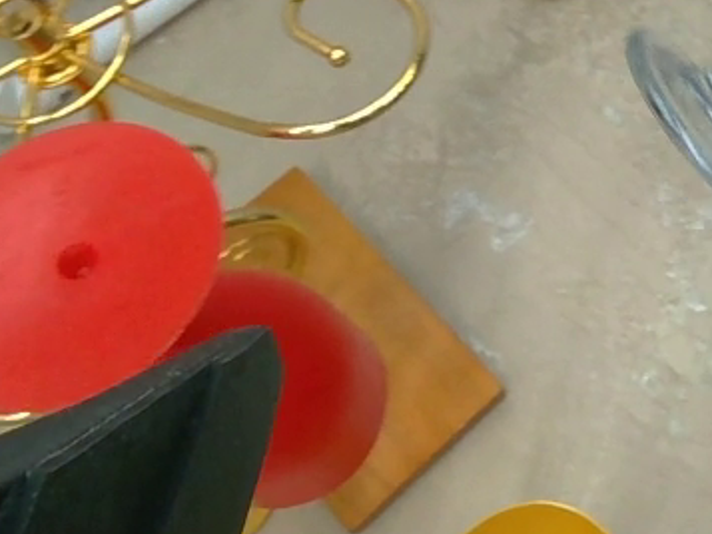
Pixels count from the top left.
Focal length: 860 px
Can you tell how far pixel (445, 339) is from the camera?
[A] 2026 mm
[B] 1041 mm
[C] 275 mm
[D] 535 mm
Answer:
[D] 535 mm
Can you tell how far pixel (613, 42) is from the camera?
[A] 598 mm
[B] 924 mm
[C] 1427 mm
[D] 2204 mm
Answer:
[A] 598 mm
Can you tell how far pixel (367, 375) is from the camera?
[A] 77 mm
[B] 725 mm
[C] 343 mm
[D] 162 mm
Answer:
[C] 343 mm
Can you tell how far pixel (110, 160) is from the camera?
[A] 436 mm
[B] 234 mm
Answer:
[B] 234 mm
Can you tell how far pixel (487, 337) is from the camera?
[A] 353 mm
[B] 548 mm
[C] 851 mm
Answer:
[B] 548 mm
